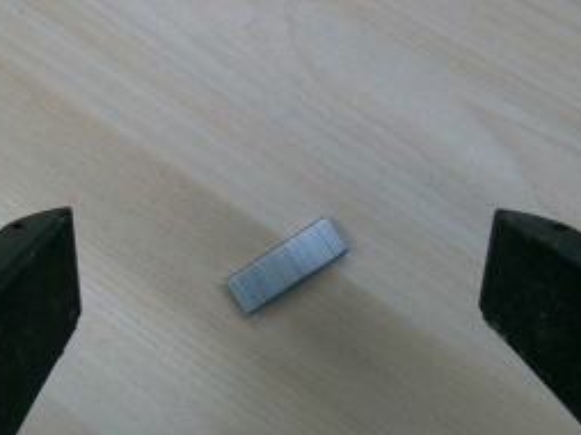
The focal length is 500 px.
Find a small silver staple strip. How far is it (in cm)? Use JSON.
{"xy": [291, 264], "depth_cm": 14.8}
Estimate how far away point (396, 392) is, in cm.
14.6
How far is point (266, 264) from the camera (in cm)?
14.8
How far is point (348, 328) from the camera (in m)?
0.150
